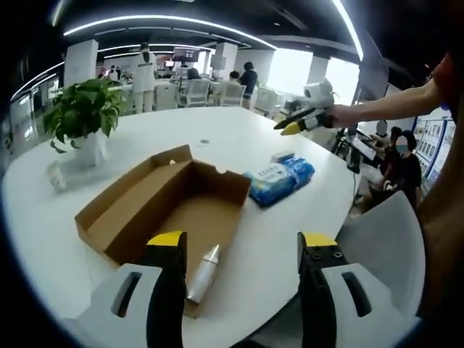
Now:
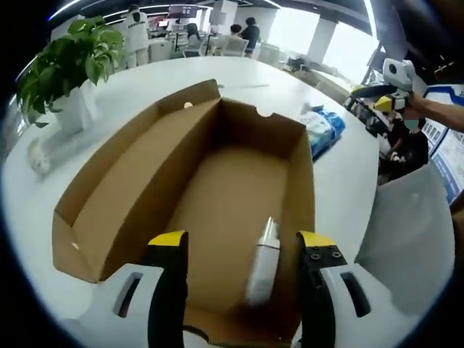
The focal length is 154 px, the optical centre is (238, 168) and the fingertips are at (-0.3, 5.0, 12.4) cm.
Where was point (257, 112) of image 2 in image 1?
[216, 170]
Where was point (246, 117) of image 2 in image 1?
[209, 173]
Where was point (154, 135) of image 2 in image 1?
[147, 182]
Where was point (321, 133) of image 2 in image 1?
[275, 181]
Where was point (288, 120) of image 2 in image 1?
[237, 176]
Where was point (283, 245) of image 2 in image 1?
[219, 263]
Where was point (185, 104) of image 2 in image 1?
[170, 161]
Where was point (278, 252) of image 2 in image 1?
[215, 266]
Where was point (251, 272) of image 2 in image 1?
[196, 277]
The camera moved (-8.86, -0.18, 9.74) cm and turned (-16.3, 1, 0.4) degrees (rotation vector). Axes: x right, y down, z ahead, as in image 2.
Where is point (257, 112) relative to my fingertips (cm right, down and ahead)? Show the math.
Same point in image 1: (216, 170)
Lens distortion: small
Without the rotation = (216, 170) rotated by (16.3, -1, -0.4) degrees = (212, 125)
Disparity in x = 212 - 257 = -45 px
Pixels from centre = 212 - 238 = -26 px
Depth = (focal length * move right - pixels from centre * move ahead) / disparity = (154 * (-8.86) - (-26) * 9.74) / (-45) = (-1364.44 - (-253.24)) / (-45) = -1111.2 / (-45) = 24.7 cm
Right of the camera ~ 3.2 cm
Down from the camera ~ -9.4 cm
From the fingertips = (right, down, depth) - fingertips = (3.2, -9.4, 24.7) - (-0.3, 5.0, 12.4) = (3.5, -14.4, 12.3) cm
Is that point where the fingertips would close? no
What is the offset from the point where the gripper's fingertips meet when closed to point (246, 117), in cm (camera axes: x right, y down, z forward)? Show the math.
Same point in image 1: (209, 173)
Lens distortion: small
Without the rotation = (209, 173) rotated by (16.3, -1, -0.4) degrees = (205, 129)
Disparity in x = 205 - 246 = -41 px
Pixels from centre = 205 - 238 = -33 px
Depth = (focal length * move right - pixels from centre * move ahead) / disparity = (154 * (-8.86) - (-33) * 9.74) / (-41) = (-1364.44 - (-321.42)) / (-41) = -1043.02 / (-41) = 25.4 cm
Right of the camera ~ 1.4 cm
Down from the camera ~ -8.8 cm
From the fingertips = (right, down, depth) - fingertips = (1.4, -8.8, 25.4) - (-0.3, 5.0, 12.4) = (1.7, -13.8, 13.0) cm
Is that point where the fingertips would close? no
